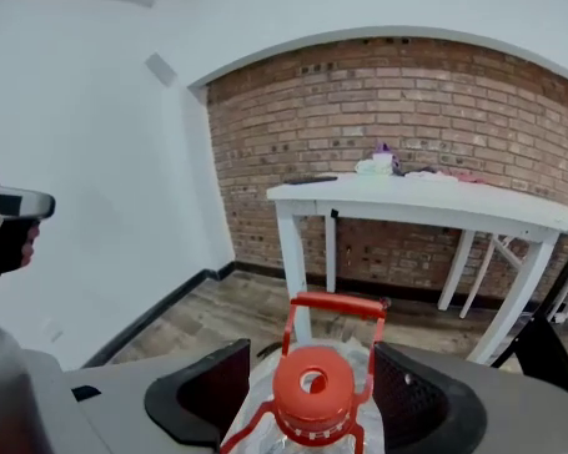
Distance of point (217, 248) from the lens in m? Answer: 1.46 meters
Which is nearer to the camera, would you say: point (265, 324) or point (264, 182)? Answer: point (265, 324)
What's the range from the camera to point (442, 231) in m? Answer: 0.78 meters
Quick one: depth of point (244, 250) in m? Answer: 1.49 meters
is point (181, 151) further away than 3 meters from cam Answer: no
